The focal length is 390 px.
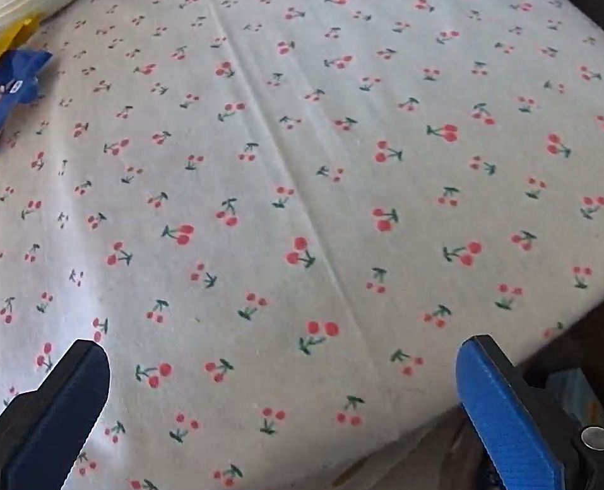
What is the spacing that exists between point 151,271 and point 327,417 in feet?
0.359

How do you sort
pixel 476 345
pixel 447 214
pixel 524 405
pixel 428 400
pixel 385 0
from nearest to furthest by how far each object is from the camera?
pixel 524 405, pixel 476 345, pixel 428 400, pixel 447 214, pixel 385 0

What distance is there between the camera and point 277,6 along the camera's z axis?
29.6cm

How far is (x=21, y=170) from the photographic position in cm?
26.6

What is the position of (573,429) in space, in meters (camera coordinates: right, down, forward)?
(0.056, 0.039, 0.073)

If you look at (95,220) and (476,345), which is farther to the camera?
(95,220)

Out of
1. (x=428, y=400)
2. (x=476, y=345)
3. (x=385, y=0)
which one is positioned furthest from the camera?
(x=385, y=0)

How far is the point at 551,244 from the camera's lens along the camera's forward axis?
0.184 meters

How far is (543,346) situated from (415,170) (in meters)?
0.105

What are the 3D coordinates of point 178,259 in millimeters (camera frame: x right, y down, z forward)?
(-60, 8, 209)

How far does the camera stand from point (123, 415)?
176 millimetres

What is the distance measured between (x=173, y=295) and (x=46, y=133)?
179 mm

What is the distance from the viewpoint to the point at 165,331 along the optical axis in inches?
7.59

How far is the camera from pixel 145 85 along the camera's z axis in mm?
277

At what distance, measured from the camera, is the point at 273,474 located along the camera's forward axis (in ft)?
0.518

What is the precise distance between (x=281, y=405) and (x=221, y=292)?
0.059m

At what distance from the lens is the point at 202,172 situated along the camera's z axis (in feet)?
0.764

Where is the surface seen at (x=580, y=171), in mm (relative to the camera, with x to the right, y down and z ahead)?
(148, -36, 198)

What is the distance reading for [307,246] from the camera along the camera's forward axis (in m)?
0.203

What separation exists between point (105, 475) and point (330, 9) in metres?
0.318

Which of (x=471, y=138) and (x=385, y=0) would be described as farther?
(x=385, y=0)

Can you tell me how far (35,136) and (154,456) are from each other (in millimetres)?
244

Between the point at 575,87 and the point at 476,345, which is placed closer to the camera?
the point at 476,345
